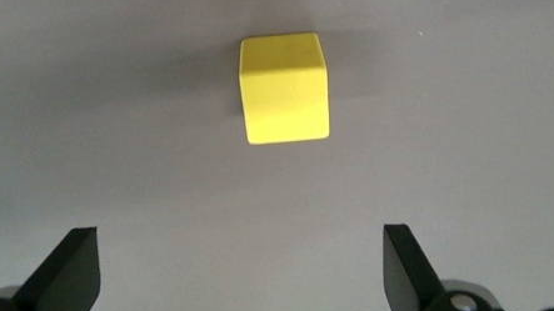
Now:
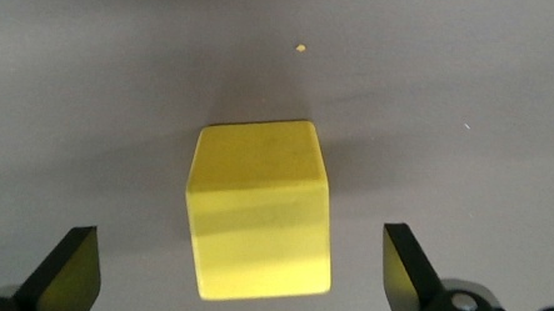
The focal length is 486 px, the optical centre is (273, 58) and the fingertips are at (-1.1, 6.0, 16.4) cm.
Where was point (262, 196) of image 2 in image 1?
[287, 78]
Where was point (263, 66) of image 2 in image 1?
out of view
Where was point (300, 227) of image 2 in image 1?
[310, 97]
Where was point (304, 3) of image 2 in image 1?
out of view
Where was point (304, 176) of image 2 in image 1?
[312, 65]
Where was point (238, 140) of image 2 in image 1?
[267, 45]
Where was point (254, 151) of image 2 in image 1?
[279, 52]
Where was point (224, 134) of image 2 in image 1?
[258, 42]
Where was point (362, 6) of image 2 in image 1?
out of view
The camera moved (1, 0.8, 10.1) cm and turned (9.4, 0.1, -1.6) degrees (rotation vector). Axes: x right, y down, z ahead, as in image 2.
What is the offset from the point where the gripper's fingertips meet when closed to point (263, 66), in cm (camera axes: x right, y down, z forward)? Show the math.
Match in image 1: out of view, so can't triangulate
Depth by eye ≈ 20.5 cm
Right of the camera = (x − centre x) × depth ÷ focal length = (263 − 273) × 20.5 ÷ 486 = -0.4 cm
Down from the camera = (y − centre y) × depth ÷ focal length = (66 − 58) × 20.5 ÷ 486 = 0.3 cm
Offset = (right, down, depth) − fingertips = (-0.4, 0.3, 20.5) − (-1.1, 6.0, 16.4) = (0.7, -5.7, 4.1) cm
Would the fingertips close on that exact spot? no
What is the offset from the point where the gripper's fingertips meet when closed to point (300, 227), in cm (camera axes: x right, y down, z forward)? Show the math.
Match in image 1: (310, 97)
Lens distortion: small
With the camera's turn undone = (310, 97) rotated by (-9.4, -0.1, 1.6) degrees = (308, 180)
Shift in y = 180 − 227 = -47 px
Pixels from centre = 180 − 58 = 122 px
Depth = (focal length × move down − pixels from centre × move ahead) ÷ shift = (486 × 0.8 − 122 × 10.1) ÷ (-47) = (388.8 − 1232.2) ÷ (-47) = -843.4 ÷ (-47) = 17.9 cm
Right of the camera = (x − centre x) × depth ÷ focal length = (300 − 273) × 17.9 ÷ 486 = 1.0 cm
Down from the camera = (y − centre y) × depth ÷ focal length = (227 − 58) × 17.9 ÷ 486 = 6.2 cm
Offset = (right, down, depth) − fingertips = (1.0, 6.2, 17.9) − (-1.1, 6.0, 16.4) = (2.1, 0.2, 1.5) cm
Would the fingertips close on that exact spot? maybe
